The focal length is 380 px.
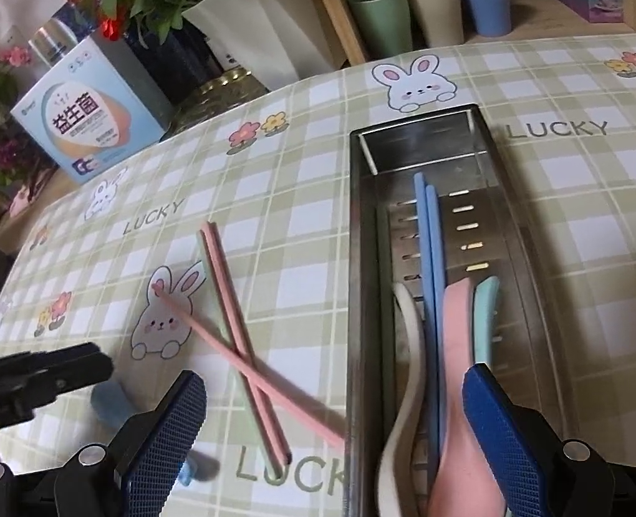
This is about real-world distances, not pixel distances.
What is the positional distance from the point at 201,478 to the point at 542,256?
0.245 metres

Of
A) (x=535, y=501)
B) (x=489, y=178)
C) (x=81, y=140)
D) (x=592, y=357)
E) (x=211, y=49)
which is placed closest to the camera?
(x=535, y=501)

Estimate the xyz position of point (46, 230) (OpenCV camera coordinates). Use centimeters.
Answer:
(-48.9, -5.7, 56.9)

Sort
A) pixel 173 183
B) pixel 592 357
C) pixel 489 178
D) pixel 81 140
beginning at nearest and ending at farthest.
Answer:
pixel 592 357 < pixel 489 178 < pixel 173 183 < pixel 81 140

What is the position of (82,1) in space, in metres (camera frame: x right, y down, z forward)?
(-0.335, -0.368, 0.378)

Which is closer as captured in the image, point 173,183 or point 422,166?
point 422,166

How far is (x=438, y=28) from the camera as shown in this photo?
16.18 inches

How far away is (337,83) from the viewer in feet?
1.298

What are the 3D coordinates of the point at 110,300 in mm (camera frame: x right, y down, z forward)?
(-208, 40, 346)

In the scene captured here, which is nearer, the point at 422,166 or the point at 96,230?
the point at 422,166

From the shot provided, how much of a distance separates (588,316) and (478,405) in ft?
0.399

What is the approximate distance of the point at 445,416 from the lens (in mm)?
163

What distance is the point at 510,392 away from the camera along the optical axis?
165 millimetres

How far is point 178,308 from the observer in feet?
0.966

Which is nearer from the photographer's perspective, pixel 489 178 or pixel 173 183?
pixel 489 178

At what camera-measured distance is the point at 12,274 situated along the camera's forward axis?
0.545 m

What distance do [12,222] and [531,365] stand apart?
49.42 inches

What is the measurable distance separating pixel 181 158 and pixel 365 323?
1.228 ft

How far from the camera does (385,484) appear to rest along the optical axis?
0.135 meters

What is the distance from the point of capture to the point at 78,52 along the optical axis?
464 mm

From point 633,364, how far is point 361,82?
0.359 m

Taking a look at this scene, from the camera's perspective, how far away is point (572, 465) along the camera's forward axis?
60mm

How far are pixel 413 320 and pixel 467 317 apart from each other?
0.028 m
